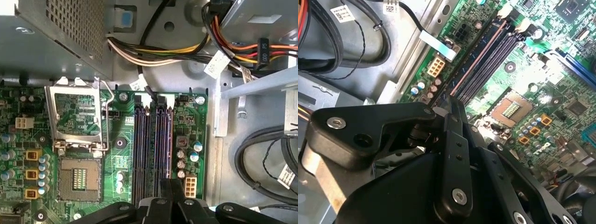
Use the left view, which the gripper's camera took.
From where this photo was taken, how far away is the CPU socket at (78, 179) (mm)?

about 218 mm

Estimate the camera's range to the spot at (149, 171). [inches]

about 8.3 in

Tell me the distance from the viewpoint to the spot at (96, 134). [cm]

about 21.0 cm

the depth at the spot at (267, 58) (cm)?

about 18.5 cm

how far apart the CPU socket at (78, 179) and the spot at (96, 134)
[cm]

about 4.9 cm

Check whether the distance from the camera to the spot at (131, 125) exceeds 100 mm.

yes

